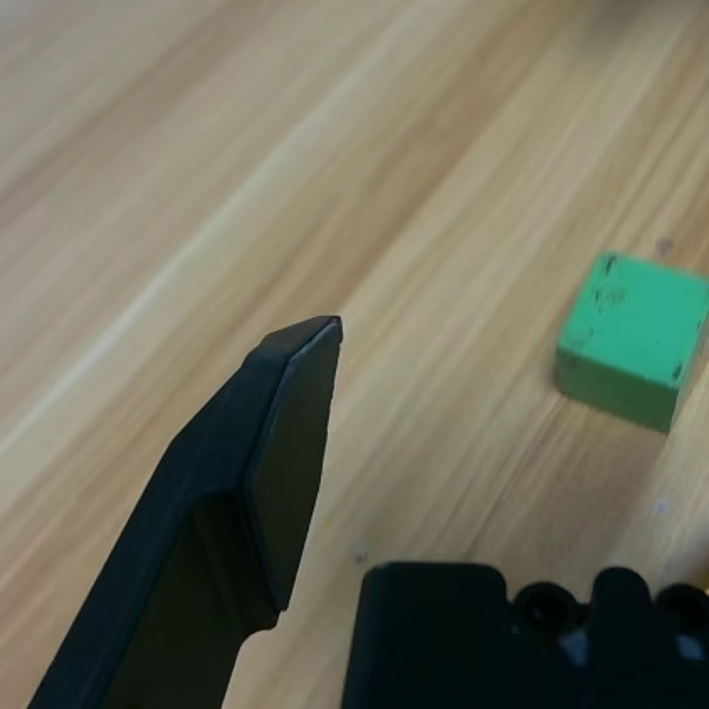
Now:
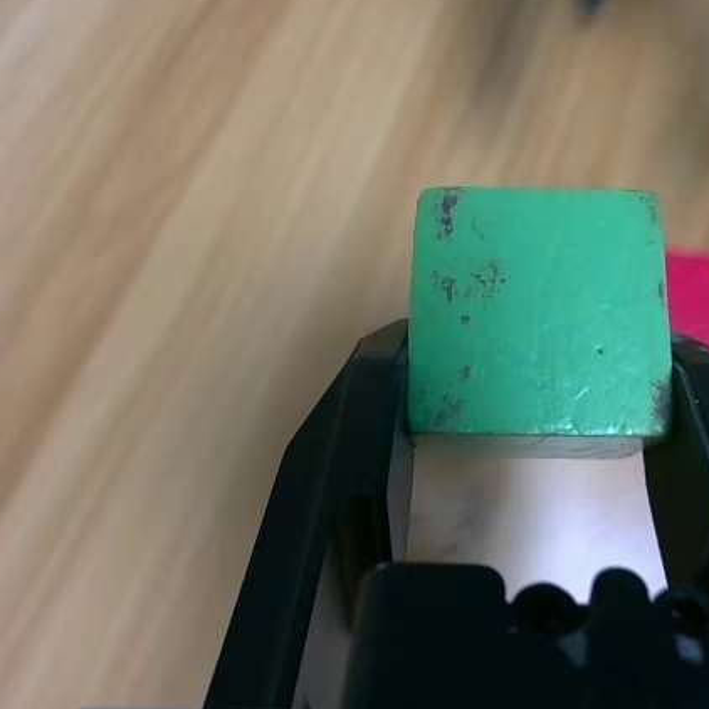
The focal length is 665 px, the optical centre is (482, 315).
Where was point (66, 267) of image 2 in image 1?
[414, 150]
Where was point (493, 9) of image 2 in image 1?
out of view
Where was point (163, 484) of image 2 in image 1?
[461, 283]
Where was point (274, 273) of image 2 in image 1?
[557, 160]
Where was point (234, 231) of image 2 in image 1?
[530, 133]
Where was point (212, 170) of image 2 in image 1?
[519, 96]
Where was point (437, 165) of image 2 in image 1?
[691, 97]
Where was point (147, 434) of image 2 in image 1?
[454, 251]
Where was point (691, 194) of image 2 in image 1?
out of view
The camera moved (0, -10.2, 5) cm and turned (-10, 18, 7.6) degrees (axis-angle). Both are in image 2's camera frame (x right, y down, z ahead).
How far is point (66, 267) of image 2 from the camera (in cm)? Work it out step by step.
In image 1: (414, 150)
Lens distortion: small
With the camera's turn undone = (414, 150) rotated by (10, -18, -7.6) degrees = (141, 24)
Shift in y = 24 - 267 = -243 px
Pixels from centre = 24 - 315 = -291 px
Depth = (focal length · move down - pixels from centre · move ahead) / shift = (665 · (-10.2) - (-291) · 5) / (-243) = (-6783 - (-1455)) / (-243) = -5328 / (-243) = 21.9 cm
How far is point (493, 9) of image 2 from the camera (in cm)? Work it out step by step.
In image 1: out of view, so can't triangulate
Depth by eye ≈ 26.6 cm
